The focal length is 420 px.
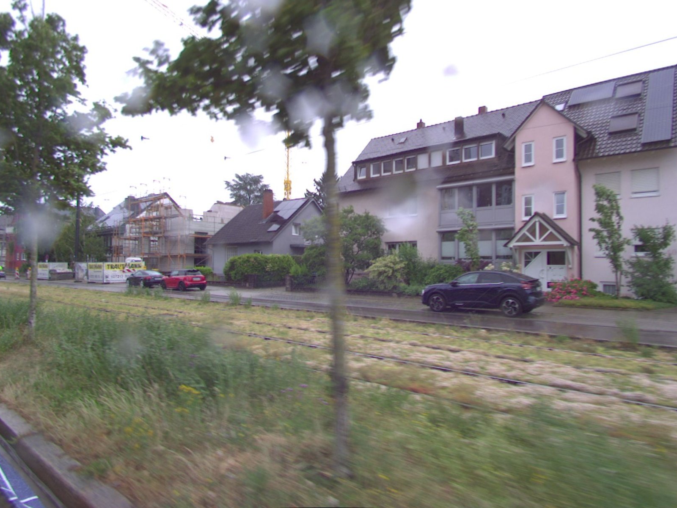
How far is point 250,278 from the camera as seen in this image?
29.8 m

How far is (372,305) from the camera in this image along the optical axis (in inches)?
751

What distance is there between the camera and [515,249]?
21628 mm

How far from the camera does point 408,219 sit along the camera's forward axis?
27.4 m

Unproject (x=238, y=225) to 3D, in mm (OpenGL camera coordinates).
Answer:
(-9873, 2684, -41571)

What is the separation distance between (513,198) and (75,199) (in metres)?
21.8

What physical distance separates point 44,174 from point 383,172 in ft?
79.4

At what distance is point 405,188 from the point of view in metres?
27.6

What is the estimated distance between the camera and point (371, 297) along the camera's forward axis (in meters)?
23.2

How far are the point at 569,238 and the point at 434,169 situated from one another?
9.31 metres

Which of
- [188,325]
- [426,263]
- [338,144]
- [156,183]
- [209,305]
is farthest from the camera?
[156,183]

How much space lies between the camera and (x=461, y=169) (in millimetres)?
25145

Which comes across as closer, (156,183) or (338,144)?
(338,144)

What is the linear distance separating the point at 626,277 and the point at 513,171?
7.41 m

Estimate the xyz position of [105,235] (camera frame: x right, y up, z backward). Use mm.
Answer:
(-30840, 2392, -55089)

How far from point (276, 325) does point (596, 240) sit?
17040mm

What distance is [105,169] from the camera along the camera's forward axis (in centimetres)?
787

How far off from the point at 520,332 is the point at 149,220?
44.6m

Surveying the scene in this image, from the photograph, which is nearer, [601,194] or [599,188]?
[601,194]

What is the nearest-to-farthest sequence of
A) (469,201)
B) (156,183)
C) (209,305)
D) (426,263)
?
(209,305)
(469,201)
(426,263)
(156,183)

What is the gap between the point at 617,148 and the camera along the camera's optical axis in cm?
1996

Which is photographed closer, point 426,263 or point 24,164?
point 24,164

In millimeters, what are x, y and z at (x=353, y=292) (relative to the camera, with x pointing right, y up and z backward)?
(846, -2117, -23852)
